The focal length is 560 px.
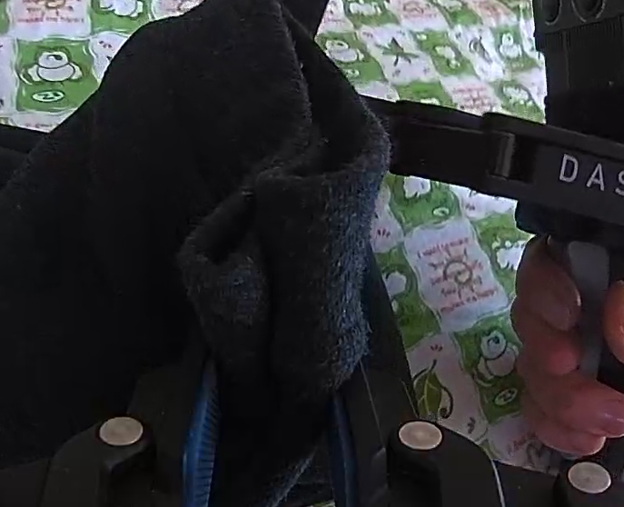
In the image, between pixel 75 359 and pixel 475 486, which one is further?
pixel 75 359

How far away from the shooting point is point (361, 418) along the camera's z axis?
0.300 ft

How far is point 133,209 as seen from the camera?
120 millimetres

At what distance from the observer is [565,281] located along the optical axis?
18.1 centimetres

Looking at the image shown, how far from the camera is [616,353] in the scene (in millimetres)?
165

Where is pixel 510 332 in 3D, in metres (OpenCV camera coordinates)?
(0.092, 0.038, 0.248)

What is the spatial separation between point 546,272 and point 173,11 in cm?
23.2

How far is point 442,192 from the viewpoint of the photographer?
0.903ft

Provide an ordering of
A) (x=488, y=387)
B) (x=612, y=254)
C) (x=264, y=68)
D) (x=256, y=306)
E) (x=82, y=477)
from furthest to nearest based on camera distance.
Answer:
(x=488, y=387)
(x=612, y=254)
(x=264, y=68)
(x=256, y=306)
(x=82, y=477)

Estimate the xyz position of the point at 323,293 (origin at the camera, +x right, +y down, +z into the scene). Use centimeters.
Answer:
(0.2, 0.7, 9.7)

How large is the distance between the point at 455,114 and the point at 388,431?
0.078 meters

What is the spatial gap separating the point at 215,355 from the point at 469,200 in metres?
0.208

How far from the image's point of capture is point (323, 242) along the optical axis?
9.5 cm

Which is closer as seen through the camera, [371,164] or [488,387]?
[371,164]

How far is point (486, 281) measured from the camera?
260mm

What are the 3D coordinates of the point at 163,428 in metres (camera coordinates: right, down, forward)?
(-0.023, 0.028, 0.083)

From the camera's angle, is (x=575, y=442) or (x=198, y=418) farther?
(x=575, y=442)

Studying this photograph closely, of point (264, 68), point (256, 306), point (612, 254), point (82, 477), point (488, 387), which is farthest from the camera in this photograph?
point (488, 387)

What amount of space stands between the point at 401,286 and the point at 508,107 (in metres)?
0.170

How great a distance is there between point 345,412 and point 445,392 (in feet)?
0.474

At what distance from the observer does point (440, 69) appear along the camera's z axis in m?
0.335

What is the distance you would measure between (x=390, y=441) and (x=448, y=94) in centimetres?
28.0

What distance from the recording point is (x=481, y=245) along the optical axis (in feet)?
0.884
